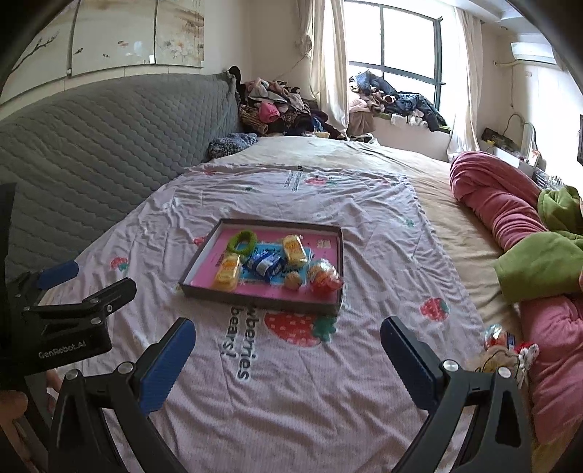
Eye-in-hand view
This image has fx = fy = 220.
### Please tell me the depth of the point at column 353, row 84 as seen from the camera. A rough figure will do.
Around 2.1 meters.

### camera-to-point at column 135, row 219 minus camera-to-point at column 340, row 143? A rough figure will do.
Around -0.8 meters.

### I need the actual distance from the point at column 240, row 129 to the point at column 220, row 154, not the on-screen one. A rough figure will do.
Around 0.6 meters.

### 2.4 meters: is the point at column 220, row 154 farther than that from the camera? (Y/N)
N.

